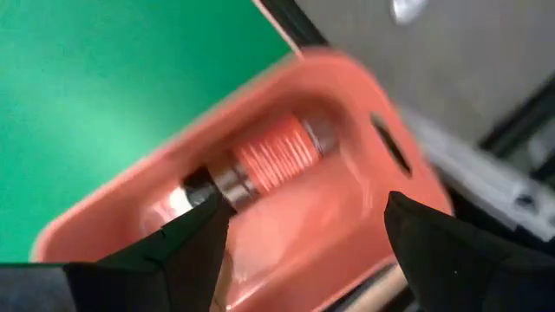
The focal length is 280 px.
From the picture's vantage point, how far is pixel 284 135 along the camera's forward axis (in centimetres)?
19.2

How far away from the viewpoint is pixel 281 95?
17.6cm

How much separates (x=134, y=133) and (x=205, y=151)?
0.072 metres

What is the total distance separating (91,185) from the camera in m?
0.219

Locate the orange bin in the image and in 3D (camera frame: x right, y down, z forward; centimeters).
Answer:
[348, 78], at (4.0, -4.7, 16.4)

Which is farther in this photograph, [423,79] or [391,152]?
[423,79]

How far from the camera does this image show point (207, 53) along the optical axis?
221 millimetres

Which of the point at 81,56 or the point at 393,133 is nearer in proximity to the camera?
the point at 393,133

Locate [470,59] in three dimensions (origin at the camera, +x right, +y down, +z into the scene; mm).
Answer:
(480, -251, 700)

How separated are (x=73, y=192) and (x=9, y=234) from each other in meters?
0.057

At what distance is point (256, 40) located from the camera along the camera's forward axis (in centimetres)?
22.5

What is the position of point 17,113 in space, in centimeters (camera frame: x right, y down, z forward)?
(-19.8, -3.4, 20.9)

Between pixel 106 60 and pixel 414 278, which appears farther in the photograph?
pixel 106 60

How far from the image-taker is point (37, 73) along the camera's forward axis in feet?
0.685

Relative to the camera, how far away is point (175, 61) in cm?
21.9

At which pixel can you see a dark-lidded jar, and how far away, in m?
(270, 160), 0.191 m

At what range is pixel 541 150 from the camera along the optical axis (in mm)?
240

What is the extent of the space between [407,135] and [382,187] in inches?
2.99

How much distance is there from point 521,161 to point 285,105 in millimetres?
209
